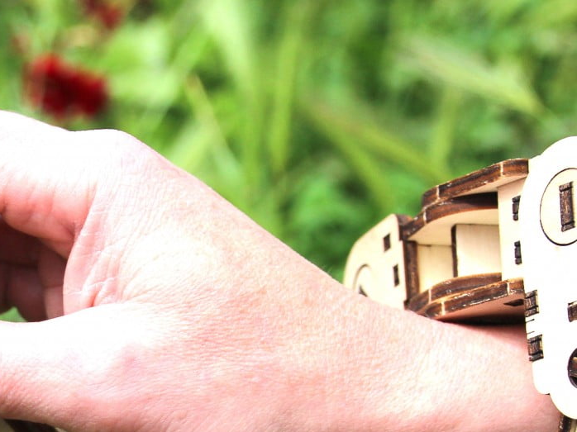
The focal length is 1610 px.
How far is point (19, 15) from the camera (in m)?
0.913
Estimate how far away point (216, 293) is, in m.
0.359
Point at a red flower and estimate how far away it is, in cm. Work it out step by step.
Position in the image: (64, 87)
Edge pixels: (24, 73), (106, 103)
Span in the image = √((106 - 24)² + (103 - 73)²) = 87 px
Real span ≈ 3.8 cm
Depth = focal length × real span / span in the image = 1610 × 3.8 / 87 = 70.3 cm
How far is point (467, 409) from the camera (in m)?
0.370
